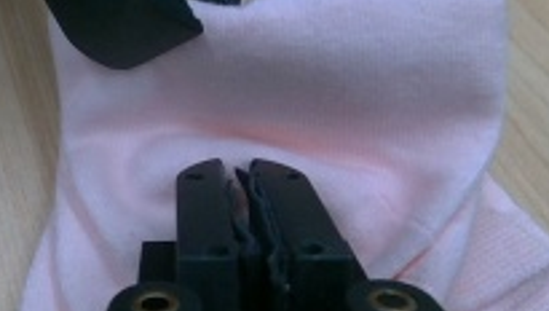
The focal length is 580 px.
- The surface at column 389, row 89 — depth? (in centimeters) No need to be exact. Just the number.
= 9
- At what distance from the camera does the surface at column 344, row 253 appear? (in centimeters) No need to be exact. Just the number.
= 7
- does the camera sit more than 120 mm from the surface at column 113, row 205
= Nope.
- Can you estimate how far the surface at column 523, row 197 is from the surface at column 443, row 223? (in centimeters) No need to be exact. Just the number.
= 5
